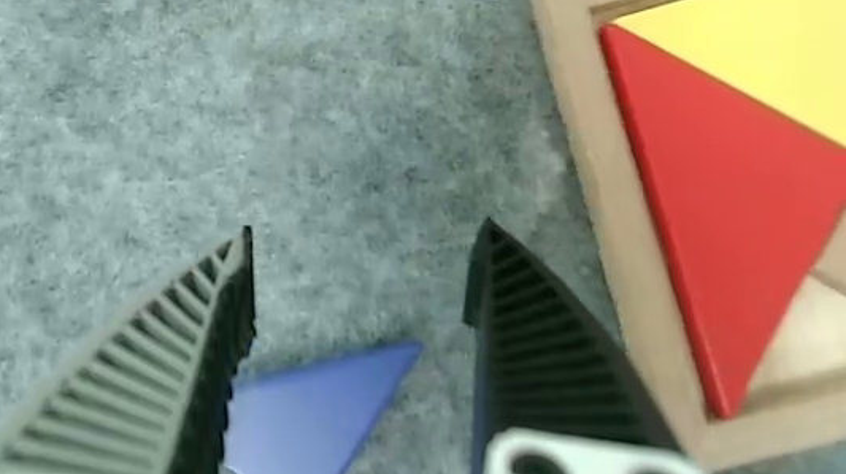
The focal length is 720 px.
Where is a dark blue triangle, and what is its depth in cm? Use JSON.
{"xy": [307, 419], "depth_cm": 16.9}
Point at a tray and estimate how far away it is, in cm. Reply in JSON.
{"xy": [573, 70], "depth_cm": 17.6}
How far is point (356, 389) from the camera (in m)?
0.170
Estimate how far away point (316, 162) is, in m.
0.184
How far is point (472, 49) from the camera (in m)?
0.185
